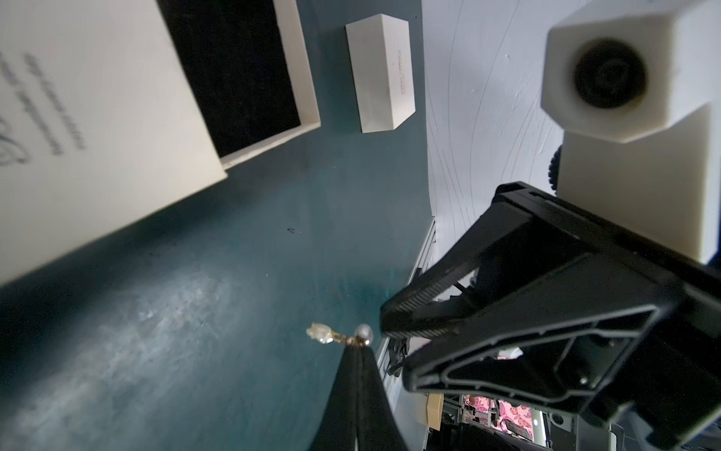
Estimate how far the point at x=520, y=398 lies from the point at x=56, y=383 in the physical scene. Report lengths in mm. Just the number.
167
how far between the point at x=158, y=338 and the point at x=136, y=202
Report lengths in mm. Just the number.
67
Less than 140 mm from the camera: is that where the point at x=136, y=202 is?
Yes
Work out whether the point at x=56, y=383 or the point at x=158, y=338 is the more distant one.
point at x=158, y=338
